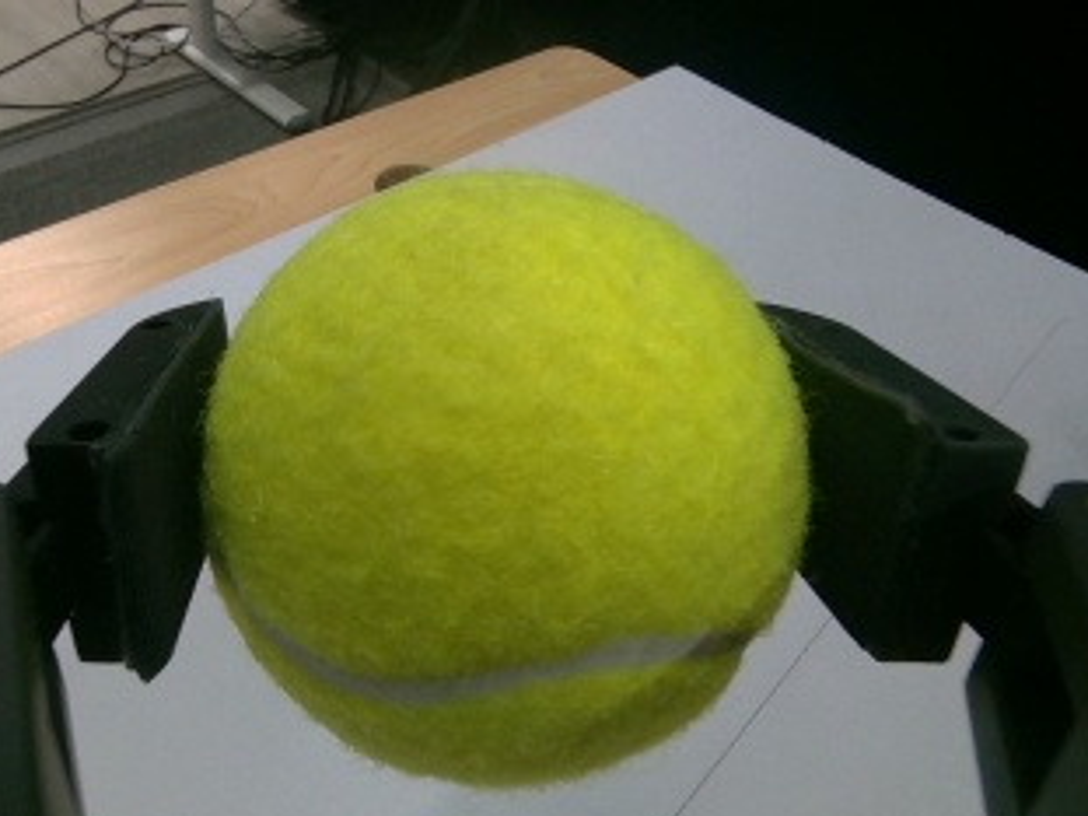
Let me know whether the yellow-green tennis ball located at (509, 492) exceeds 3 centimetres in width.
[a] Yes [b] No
a
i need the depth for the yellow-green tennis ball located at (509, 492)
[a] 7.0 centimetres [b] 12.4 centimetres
a
